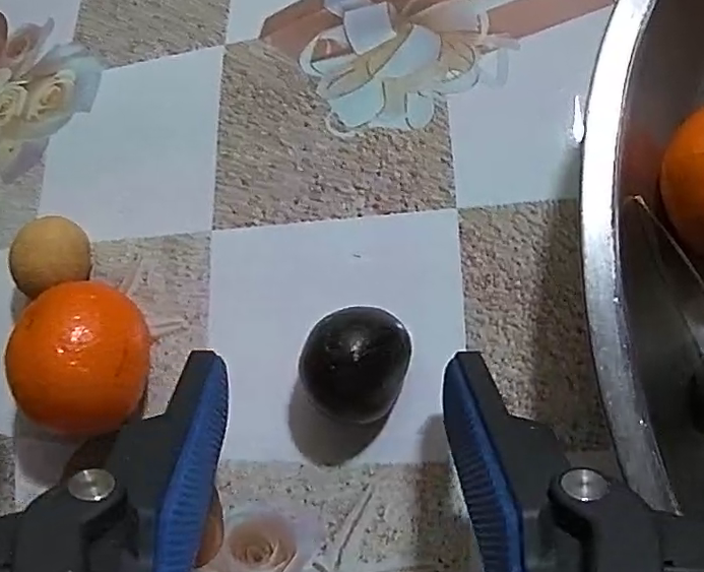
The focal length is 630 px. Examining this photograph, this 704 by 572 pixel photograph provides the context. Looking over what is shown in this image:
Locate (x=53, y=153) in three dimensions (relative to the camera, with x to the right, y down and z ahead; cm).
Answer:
(-10.1, -4.3, 19.0)

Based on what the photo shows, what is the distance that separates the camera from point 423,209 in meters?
0.156

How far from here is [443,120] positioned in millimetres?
160

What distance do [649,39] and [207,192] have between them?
123mm

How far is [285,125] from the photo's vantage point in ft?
0.560

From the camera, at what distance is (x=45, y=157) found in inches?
7.51

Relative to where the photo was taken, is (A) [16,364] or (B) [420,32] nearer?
(A) [16,364]

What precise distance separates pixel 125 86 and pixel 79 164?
30 millimetres

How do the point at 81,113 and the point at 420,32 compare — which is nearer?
the point at 420,32

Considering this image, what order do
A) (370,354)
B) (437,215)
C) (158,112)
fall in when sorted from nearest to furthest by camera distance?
(370,354) → (437,215) → (158,112)

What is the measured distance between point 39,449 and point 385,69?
5.98 inches

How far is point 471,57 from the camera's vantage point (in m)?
0.161

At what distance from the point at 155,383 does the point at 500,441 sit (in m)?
0.103

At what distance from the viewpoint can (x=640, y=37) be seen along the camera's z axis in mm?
118

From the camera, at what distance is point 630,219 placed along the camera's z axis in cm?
11.7

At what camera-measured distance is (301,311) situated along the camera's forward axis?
158 mm

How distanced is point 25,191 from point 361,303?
0.124m

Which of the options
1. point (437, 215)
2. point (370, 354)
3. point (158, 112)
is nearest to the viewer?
point (370, 354)

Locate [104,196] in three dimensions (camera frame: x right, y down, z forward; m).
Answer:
(-0.077, -0.026, 0.180)

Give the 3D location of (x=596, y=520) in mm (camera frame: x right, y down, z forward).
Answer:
(32, 31, 73)

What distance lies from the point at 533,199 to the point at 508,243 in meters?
0.013

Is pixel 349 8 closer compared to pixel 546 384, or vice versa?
pixel 546 384

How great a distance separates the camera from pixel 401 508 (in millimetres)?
141
